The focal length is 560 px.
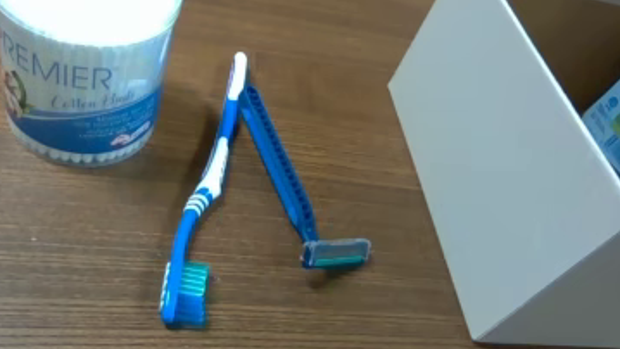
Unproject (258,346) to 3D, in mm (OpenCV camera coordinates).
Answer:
(-22, 72, 233)

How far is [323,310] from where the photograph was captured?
255 mm

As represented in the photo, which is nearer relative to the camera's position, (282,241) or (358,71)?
(282,241)

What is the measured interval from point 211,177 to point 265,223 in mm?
35

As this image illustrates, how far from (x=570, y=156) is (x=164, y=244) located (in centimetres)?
17.2

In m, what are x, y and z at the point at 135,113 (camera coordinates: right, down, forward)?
(-0.081, -0.028, 0.252)

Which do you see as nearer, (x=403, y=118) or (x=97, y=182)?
(x=97, y=182)

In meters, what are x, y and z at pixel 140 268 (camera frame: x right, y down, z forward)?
(-0.074, 0.041, 0.237)

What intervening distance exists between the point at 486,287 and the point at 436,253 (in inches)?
1.55

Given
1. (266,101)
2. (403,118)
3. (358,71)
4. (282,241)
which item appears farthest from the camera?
(358,71)

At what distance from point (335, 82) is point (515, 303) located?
0.184m

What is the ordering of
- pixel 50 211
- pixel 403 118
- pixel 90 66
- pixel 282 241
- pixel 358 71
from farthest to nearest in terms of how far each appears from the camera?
1. pixel 358 71
2. pixel 403 118
3. pixel 282 241
4. pixel 50 211
5. pixel 90 66

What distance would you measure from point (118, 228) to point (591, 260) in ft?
0.630

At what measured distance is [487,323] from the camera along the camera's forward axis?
0.856 ft

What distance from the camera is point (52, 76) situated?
217mm

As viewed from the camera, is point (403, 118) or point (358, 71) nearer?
point (403, 118)

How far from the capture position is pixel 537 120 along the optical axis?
0.246 m

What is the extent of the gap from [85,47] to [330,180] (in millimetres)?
150

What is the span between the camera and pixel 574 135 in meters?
0.226

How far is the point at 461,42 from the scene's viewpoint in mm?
305

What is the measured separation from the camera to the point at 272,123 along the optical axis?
12.81 inches

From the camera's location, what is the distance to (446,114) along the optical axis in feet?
1.026

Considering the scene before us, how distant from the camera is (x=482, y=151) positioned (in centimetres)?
28.0
